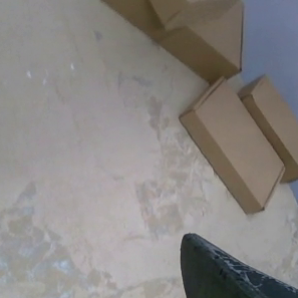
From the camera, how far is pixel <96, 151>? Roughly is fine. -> around 50 cm
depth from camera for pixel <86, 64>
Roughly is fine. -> around 55 cm
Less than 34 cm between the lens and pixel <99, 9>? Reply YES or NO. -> NO
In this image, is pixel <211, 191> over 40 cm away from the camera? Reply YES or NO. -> YES
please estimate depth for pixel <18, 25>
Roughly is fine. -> around 49 cm
